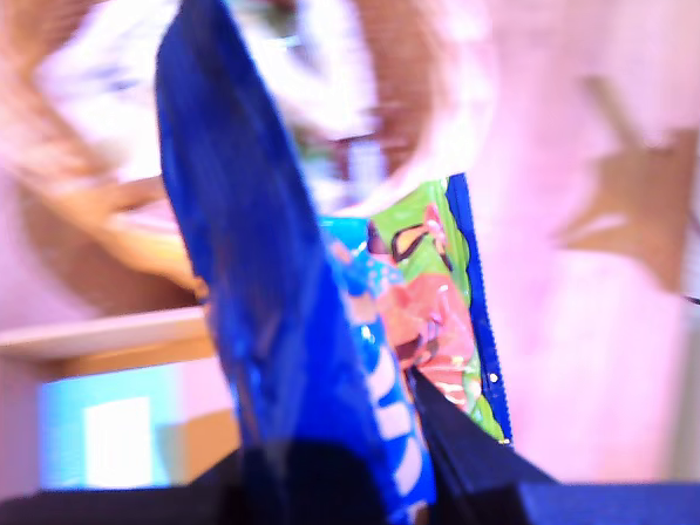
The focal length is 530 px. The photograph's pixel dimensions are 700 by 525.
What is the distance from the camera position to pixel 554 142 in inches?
14.22

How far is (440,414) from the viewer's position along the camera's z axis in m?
0.10

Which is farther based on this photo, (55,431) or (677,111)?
(677,111)

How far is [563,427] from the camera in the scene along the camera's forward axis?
1.023 feet

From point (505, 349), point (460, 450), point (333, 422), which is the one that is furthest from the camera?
point (505, 349)

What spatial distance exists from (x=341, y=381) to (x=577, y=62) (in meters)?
0.39

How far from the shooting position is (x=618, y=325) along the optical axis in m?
0.33

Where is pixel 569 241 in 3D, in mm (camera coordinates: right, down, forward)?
(141, -13, 343)

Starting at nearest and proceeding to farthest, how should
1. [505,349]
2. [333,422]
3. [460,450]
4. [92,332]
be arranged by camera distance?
[333,422] → [460,450] → [92,332] → [505,349]

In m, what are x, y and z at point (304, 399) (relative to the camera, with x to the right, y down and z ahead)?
(-0.006, 0.018, 0.069)

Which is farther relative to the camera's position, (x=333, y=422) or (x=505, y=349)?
(x=505, y=349)

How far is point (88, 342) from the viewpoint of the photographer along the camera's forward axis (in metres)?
0.25

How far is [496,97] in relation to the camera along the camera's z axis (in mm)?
364

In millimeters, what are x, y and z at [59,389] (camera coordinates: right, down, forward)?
(-151, 66, 277)

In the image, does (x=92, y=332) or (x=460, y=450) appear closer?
(x=460, y=450)

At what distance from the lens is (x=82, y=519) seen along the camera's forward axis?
5.4cm

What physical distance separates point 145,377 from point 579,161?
0.30 m

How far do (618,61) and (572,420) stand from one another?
0.26 m

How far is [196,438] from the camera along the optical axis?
0.28 m

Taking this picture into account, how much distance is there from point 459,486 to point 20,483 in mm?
235

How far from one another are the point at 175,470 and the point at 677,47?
0.45 metres

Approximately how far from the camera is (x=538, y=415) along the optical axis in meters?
0.31

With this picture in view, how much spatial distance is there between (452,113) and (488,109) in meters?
0.10
